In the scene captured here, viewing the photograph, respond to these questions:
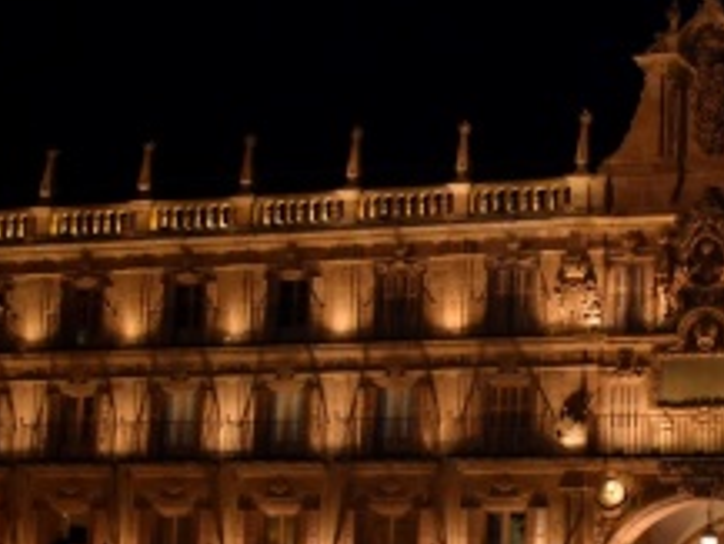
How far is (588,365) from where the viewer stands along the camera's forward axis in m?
53.8

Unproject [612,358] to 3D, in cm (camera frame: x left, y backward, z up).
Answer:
(-609, -5359, -211)

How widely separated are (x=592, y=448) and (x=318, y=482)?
737 centimetres

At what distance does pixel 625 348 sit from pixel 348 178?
9.08 metres

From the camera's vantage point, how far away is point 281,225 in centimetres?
5808

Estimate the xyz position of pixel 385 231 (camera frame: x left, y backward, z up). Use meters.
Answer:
(-0.60, -56.55, 1.02)

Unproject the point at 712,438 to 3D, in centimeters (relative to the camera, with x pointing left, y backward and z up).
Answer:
(-837, -5230, -398)

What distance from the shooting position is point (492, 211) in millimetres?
55564

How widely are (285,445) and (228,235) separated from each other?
5784mm

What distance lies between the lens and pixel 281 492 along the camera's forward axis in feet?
186

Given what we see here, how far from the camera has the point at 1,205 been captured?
63.5 m

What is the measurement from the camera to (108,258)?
2365 inches

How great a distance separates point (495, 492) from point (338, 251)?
7.68 meters

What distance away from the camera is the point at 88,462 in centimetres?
5876

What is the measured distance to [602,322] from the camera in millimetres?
53973

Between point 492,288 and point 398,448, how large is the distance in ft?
15.4

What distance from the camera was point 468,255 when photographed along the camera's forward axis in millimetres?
55785

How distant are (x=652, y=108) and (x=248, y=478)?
1399cm
